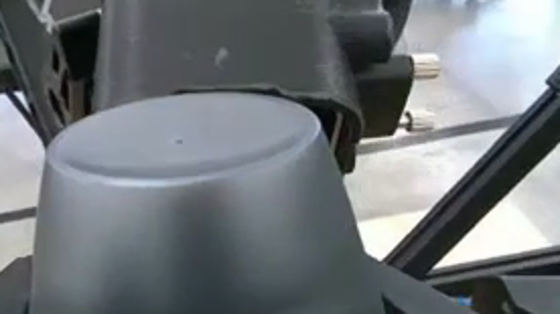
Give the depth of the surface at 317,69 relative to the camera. ~12.3 cm.
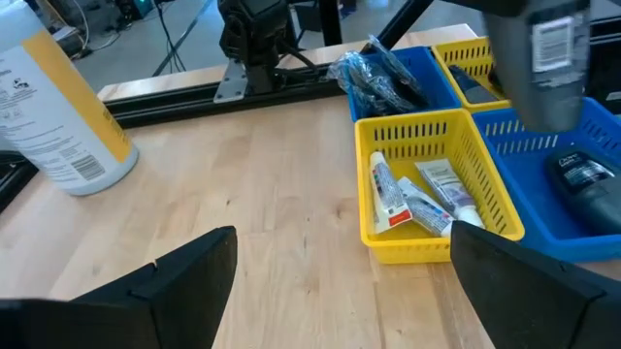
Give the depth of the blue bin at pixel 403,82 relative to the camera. ~37.5 cm.
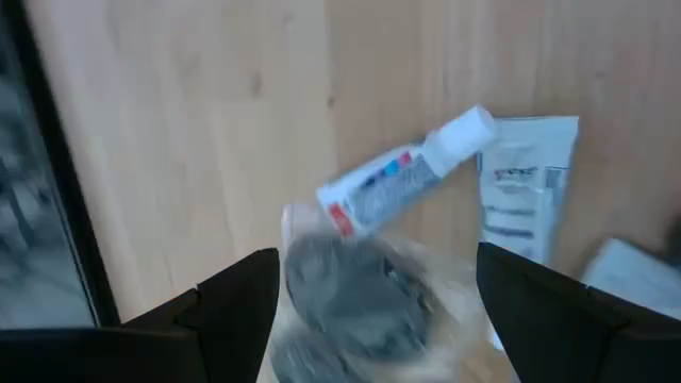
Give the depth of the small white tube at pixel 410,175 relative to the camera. ~15.4 cm.
